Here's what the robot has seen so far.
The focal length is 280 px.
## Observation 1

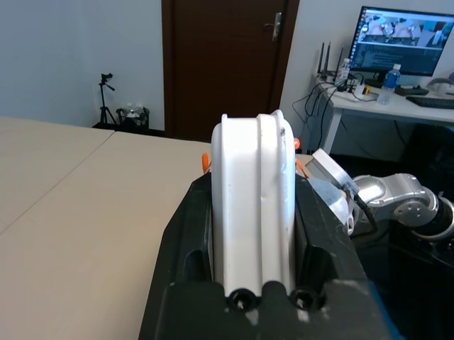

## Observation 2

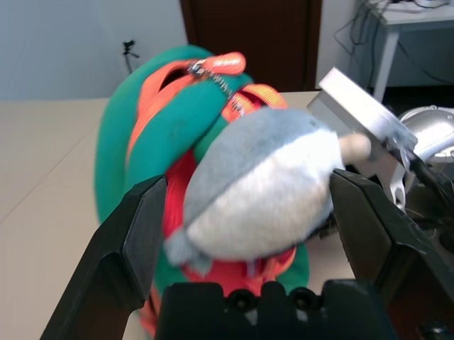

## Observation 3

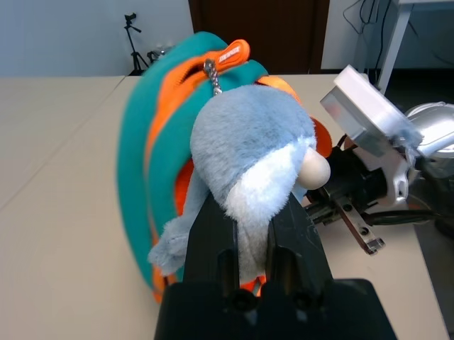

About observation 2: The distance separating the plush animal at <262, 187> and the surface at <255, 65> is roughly 7.4 feet.
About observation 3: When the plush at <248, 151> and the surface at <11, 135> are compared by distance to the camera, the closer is the plush at <248, 151>.
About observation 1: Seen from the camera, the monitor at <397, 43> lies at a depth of 5.9 feet.
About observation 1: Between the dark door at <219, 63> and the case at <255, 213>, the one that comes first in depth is the case.
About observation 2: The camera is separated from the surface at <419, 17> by 3.8 feet.
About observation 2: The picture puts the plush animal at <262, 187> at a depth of 0.4 feet.
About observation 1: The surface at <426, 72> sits 6.2 feet from the camera.
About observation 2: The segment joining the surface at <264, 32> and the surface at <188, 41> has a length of 1.9 feet.
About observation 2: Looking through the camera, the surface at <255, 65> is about 7.2 feet away.
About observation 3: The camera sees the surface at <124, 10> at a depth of 6.9 feet.
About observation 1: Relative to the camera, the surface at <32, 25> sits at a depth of 5.4 feet.
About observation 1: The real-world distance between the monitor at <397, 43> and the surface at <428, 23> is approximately 0.6 feet.
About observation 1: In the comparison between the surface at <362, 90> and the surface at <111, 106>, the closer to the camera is the surface at <362, 90>.
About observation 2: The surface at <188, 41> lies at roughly 7.0 feet from the camera.
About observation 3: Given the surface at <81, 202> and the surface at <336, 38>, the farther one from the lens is the surface at <336, 38>.
